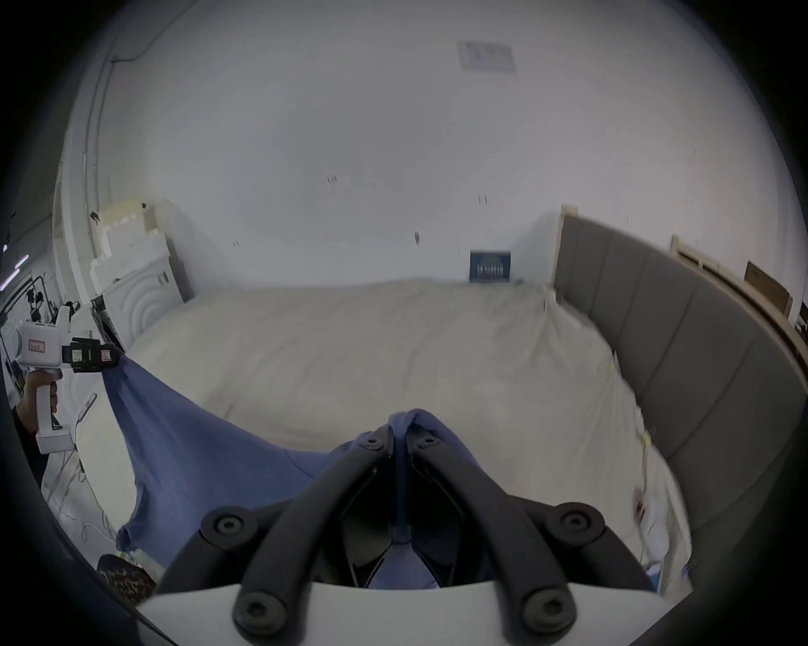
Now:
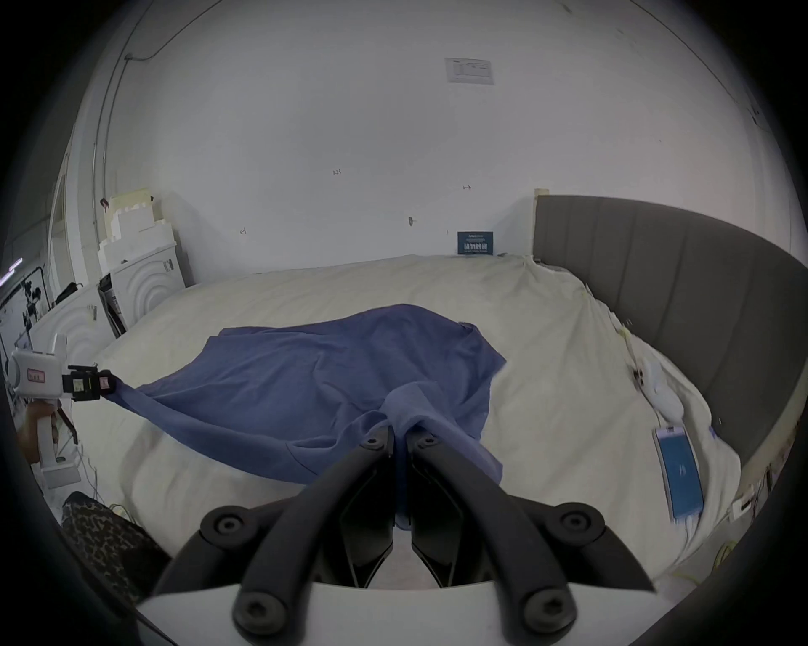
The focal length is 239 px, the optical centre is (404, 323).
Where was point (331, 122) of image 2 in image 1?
[324, 122]
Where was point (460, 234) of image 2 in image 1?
[473, 254]
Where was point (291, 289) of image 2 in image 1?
[280, 327]
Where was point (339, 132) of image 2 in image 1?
[334, 133]
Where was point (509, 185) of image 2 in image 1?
[532, 199]
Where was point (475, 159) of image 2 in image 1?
[493, 167]
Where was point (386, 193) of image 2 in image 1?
[389, 206]
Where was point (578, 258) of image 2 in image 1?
[609, 312]
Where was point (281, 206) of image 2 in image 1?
[273, 218]
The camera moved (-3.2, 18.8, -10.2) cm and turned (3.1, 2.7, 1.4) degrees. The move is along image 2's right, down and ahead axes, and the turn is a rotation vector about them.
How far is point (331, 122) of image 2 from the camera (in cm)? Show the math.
Same point in image 1: (324, 122)
Lens distortion: too large to triangulate
Estimated depth ≈ 85.2 cm
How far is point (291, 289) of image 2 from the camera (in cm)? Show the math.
Same point in image 1: (280, 327)
Lens distortion: too large to triangulate
Estimated depth ≈ 80.8 cm
